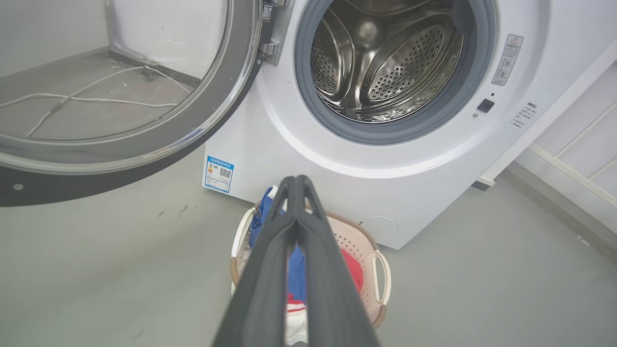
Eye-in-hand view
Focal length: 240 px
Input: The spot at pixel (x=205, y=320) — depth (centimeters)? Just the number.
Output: 45.4
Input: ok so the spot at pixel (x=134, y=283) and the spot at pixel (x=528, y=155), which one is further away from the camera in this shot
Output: spot at pixel (x=528, y=155)
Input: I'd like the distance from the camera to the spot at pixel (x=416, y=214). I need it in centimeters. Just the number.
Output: 61.1
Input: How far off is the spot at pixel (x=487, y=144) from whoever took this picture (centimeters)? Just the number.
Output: 46.5
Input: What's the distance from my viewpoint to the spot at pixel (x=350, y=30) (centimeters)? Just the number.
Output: 72.2
